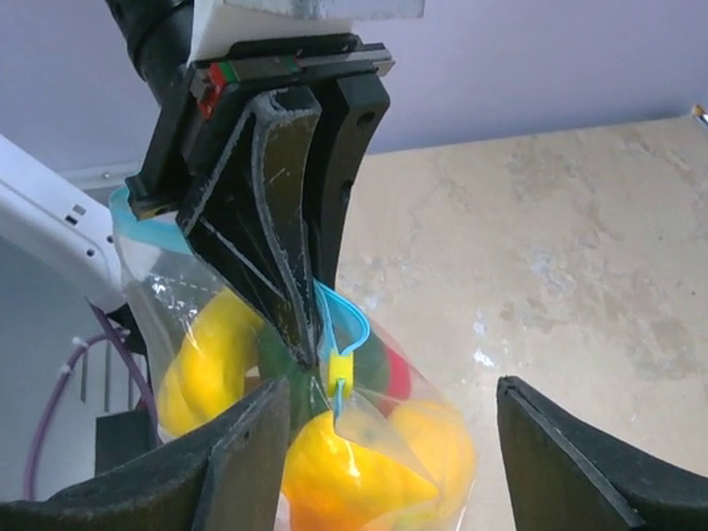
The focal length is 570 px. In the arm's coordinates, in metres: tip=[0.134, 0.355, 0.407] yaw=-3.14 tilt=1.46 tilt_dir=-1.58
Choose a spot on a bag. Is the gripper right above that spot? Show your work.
Bag: at (373, 462)
Spot straight below the gripper: (376, 512)
Gap right in the image ≈ -0.003 m
Gap up in the image ≈ 0.019 m
Image right, in the arm's axes = (cos(yaw), sin(yaw)) = (cos(-3.14), sin(-3.14)) = (-1.000, -0.002)
Image up, in the arm's axes = (-sin(yaw), cos(yaw)) = (0.002, -1.000)
Move = gap right * image right + gap up * image up = -0.003 * (-1.000, -0.002) + 0.019 * (0.002, -1.000) = (0.003, -0.019) m
Goal = tip + move = (0.134, 0.355) + (0.003, -0.019) = (0.137, 0.336) m
Distance to move = sqrt(0.003^2 + (-0.019)^2) = 0.019 m
Lined up (within 0.02 m)? 0.019 < 0.02, so yes
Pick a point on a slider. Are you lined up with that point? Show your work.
Slider: at (338, 373)
Spot straight below the gripper: (376, 512)
Gap right in the image ≈ -0.017 m
Gap up in the image ≈ 0.029 m
Image right, in the arm's axes = (cos(yaw), sin(yaw)) = (cos(-3.14), sin(-3.14)) = (-1.000, -0.002)
Image up, in the arm's axes = (-sin(yaw), cos(yaw)) = (0.002, -1.000)
Move = gap right * image right + gap up * image up = -0.017 * (-1.000, -0.002) + 0.029 * (0.002, -1.000) = (0.017, -0.029) m
Goal = tip + move = (0.134, 0.355) + (0.017, -0.029) = (0.151, 0.326) m
Distance to move = sqrt(0.017^2 + (-0.029)^2) = 0.034 m
Lined up (within 0.02 m)? 0.034 >= 0.02, so no
